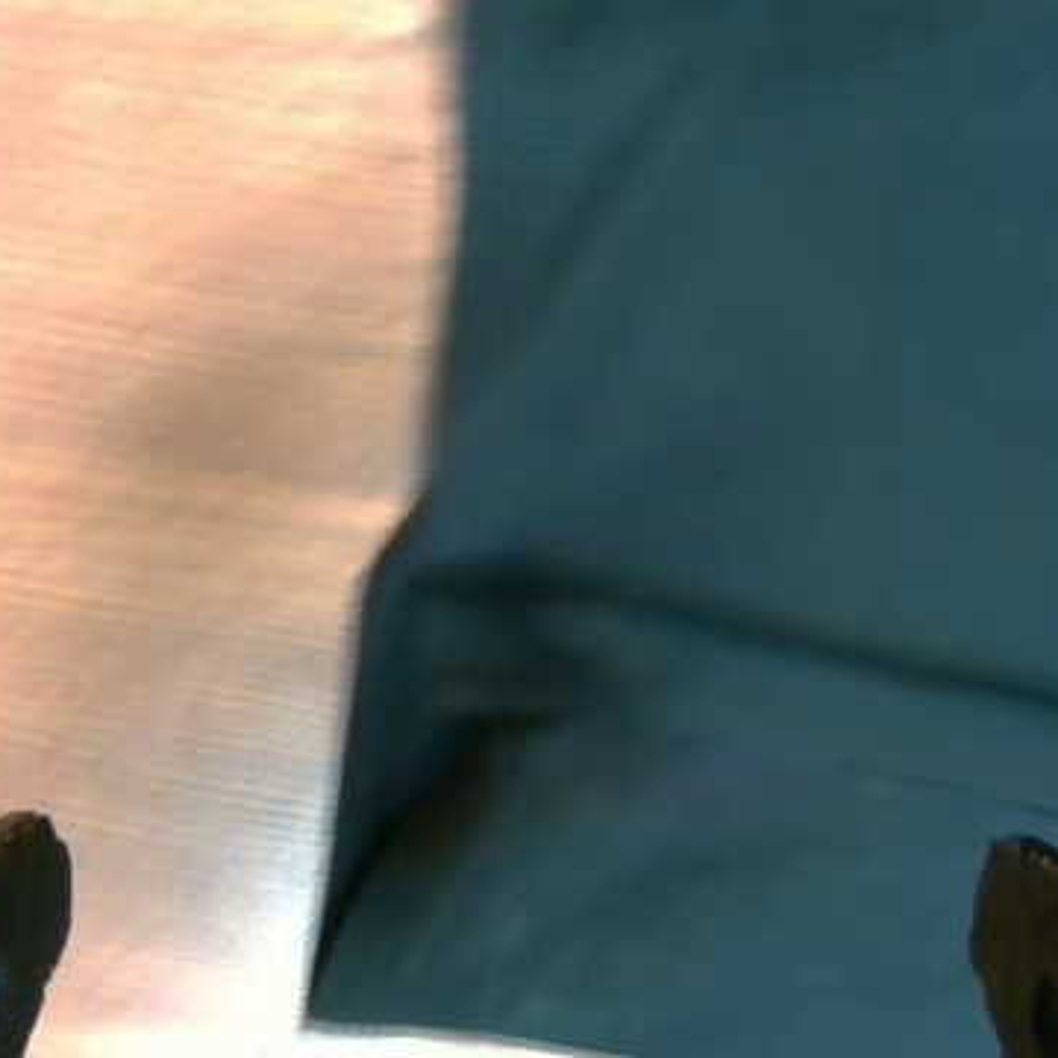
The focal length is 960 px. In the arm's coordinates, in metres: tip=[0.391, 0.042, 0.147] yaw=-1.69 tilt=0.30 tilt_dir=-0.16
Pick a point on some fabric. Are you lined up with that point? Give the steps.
Fabric: at (927, 548)
Where the gripper would land: (518, 572)
Gap right in the picture ≈ 0.104 m
Gap up in the picture ≈ 0.008 m
Picture right, in the arm's axes = (cos(yaw), sin(yaw)) = (cos(-1.69), sin(-1.69)) = (-0.119, -0.993)
Picture up, in the arm's axes = (-sin(yaw), cos(yaw)) = (0.993, -0.119)
Move = gap right · picture right + gap up · picture up = 0.104 · (-0.119, -0.993) + 0.008 · (0.993, -0.119) = (-0.004, -0.104) m
Goal = tip + move = (0.391, 0.042) + (-0.004, -0.104) = (0.387, -0.062) m
Distance to move = √((-0.004)² + (-0.104)²) = 0.104 m
Lined up (within 0.02 m)? 0.104 ≥ 0.02, so no
